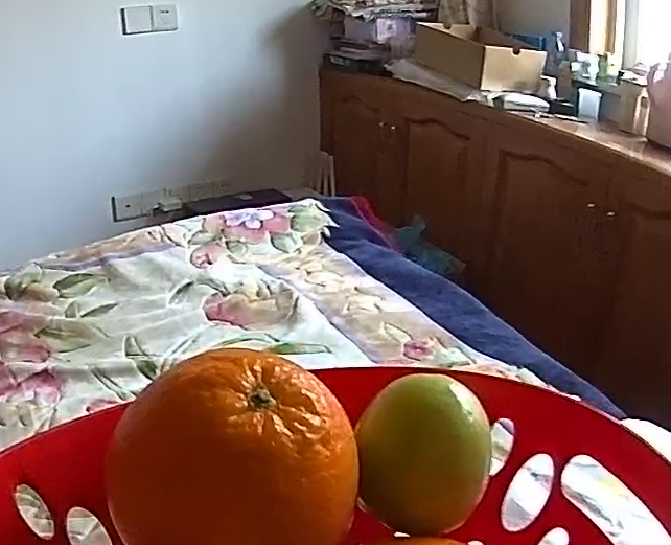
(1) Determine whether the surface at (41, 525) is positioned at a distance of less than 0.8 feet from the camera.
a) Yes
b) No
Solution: a)
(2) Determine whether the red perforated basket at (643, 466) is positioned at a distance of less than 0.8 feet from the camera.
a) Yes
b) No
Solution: a)
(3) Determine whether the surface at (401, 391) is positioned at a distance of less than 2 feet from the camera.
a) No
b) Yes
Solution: b)
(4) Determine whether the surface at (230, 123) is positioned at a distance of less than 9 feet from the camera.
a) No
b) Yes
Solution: b)
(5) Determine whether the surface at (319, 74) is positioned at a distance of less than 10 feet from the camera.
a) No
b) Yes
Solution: b)
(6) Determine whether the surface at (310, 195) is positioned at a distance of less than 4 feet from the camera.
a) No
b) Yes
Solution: a)
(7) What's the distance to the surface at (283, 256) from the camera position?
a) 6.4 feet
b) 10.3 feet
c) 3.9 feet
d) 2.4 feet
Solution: c)
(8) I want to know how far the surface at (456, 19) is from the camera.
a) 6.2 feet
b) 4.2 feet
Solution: a)
